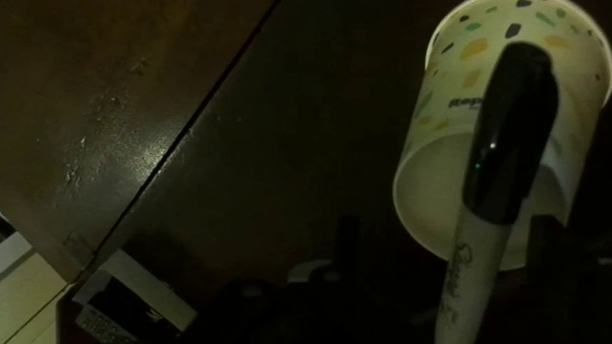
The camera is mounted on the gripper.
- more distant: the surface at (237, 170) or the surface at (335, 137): The surface at (237, 170)
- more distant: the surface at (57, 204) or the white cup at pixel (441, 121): The surface at (57, 204)
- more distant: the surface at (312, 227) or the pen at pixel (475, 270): The surface at (312, 227)
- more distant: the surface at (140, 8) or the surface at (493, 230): The surface at (140, 8)
